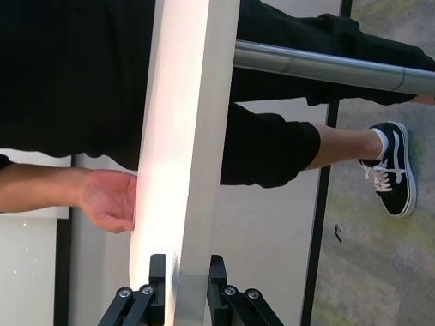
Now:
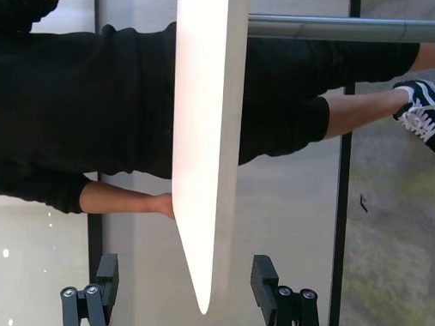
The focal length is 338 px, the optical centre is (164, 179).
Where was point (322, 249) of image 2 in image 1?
[294, 275]
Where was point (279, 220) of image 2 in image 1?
[254, 245]
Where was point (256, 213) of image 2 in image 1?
[232, 236]
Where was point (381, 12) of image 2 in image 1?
hidden
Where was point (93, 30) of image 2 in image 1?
hidden
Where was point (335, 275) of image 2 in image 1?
[305, 302]
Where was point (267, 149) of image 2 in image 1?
[245, 180]
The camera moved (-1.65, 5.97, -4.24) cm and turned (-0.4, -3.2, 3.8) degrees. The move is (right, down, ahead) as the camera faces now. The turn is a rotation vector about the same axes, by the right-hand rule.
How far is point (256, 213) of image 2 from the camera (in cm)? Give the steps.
In image 1: (232, 236)
Lens distortion: small
Corrected for the turn = (232, 236) rotated by (0.4, 3.2, -3.8) degrees = (255, 229)
Parallax in y = 229 − 213 = 16 px
Pixels from centre = 229 − 179 = 50 px
Depth = (focal length × move down − pixels from centre × move ahead) ÷ parallax = (338 × 5.97 − 50 × (-4.24)) ÷ 16 = (2017.86 − (-212)) ÷ 16 = 2229.86 ÷ 16 = 139.4 cm
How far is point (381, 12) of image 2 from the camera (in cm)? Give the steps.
In image 1: hidden, so can't triangulate
Depth ≈ 116.4 cm
